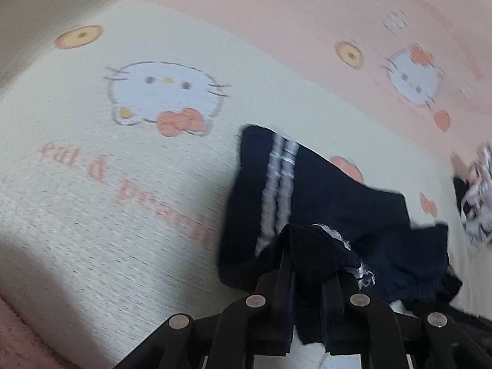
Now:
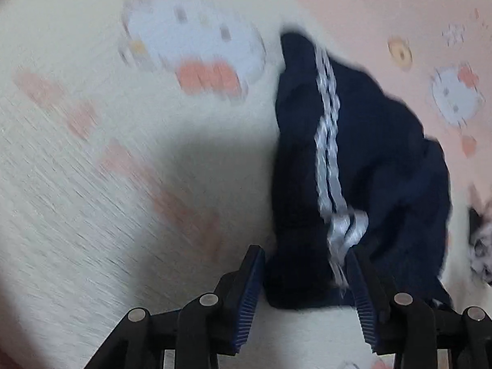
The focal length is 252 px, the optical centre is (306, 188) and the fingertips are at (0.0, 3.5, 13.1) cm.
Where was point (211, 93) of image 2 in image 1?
[184, 132]
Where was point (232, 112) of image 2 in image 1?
[202, 142]
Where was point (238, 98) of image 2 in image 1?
[204, 130]
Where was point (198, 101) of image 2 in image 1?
[175, 140]
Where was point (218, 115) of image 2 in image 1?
[192, 147]
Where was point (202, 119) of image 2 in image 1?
[181, 153]
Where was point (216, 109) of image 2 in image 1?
[189, 143]
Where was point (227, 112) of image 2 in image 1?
[199, 143]
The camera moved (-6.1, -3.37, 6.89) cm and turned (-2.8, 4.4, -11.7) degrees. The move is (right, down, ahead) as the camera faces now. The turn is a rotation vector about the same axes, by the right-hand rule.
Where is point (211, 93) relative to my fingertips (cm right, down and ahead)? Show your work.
In image 1: (184, 132)
Lens distortion: too large to triangulate
Depth by eye ≈ 11.8 cm
Right of the camera ≈ -5.0 cm
Down from the camera ≈ -5.0 cm
From the fingertips = (right, down, depth) − fingertips = (-5.0, -5.0, 11.8) − (0.0, 3.5, 13.1) = (-5.0, -8.5, -1.3) cm
Is that point where the fingertips would close? no
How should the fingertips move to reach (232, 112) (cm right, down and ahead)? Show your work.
In image 1: (202, 142)
Lens distortion: too large to triangulate
Depth by eye ≈ 12.5 cm
Right of the camera ≈ -4.0 cm
Down from the camera ≈ -4.0 cm
From the fingertips = (right, down, depth) − fingertips = (-4.0, -4.0, 12.5) − (0.0, 3.5, 13.1) = (-4.0, -7.5, -0.6) cm
Is that point where the fingertips would close? no
